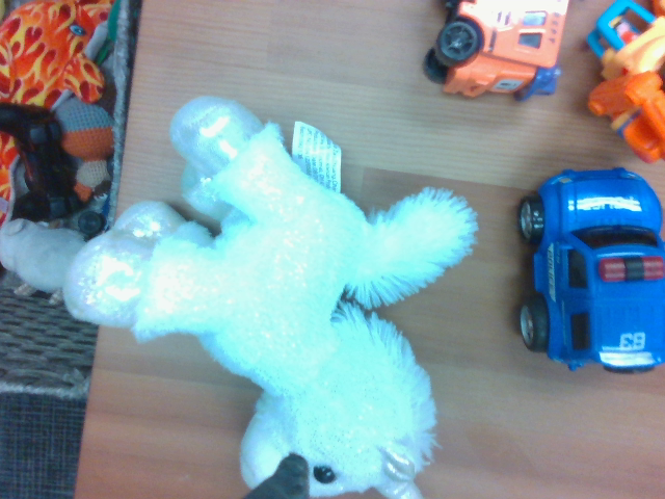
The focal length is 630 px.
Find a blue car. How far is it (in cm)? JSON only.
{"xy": [595, 270], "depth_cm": 29.0}
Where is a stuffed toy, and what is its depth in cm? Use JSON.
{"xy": [281, 303], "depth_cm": 27.2}
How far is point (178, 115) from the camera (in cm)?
25.7
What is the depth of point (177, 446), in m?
0.339
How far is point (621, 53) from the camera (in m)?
0.300
